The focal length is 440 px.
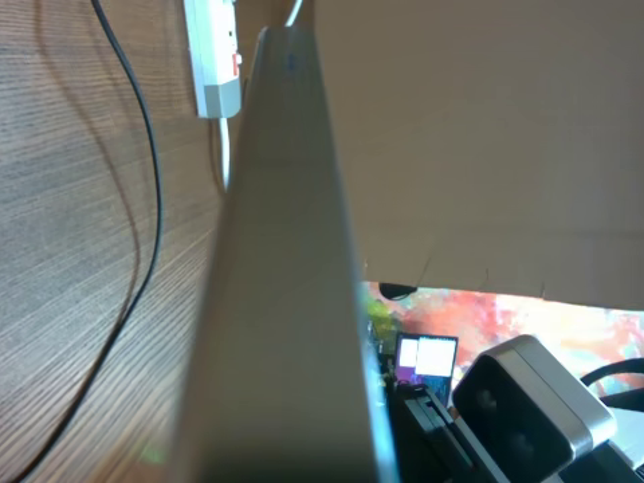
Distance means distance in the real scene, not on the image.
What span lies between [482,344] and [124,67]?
8.122ft

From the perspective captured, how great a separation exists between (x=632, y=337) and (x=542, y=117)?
2.020 m

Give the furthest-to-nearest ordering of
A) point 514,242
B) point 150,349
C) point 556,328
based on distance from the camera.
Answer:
point 556,328 > point 514,242 > point 150,349

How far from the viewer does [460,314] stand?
7.999ft

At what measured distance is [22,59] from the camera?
0.208 meters

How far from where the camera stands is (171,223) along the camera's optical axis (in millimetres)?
362

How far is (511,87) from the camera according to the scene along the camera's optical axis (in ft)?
2.316

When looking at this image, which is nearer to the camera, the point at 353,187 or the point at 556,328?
the point at 353,187

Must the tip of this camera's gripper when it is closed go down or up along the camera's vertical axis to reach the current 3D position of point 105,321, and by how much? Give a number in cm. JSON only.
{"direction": "down", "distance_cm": 2.2}

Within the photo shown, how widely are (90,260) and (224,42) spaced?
0.222 m

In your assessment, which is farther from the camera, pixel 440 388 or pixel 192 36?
pixel 440 388

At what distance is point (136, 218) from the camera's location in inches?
12.39

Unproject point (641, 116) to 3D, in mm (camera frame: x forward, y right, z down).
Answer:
(681, 470, -185)

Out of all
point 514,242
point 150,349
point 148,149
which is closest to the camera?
point 148,149

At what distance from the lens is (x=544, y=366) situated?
163 mm

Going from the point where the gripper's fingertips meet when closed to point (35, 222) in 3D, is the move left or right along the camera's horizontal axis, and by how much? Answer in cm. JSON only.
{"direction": "left", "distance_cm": 14.9}

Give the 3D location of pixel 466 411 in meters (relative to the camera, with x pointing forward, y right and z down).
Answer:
(0.183, 0.059, 0.070)

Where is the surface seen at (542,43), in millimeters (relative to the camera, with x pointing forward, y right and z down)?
(674, 326, -295)

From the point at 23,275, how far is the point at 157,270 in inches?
5.18

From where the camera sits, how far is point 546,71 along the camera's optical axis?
687mm

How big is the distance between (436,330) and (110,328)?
2.371 meters

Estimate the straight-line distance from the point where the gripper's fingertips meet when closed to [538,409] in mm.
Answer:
104

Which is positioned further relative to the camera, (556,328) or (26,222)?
(556,328)

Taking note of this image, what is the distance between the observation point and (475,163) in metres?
0.763

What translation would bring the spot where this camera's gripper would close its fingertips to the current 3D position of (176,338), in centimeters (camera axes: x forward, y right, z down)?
(29.9, -12.6, 5.7)

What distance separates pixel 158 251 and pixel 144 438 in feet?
0.961

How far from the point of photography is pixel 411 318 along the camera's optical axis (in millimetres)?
2523
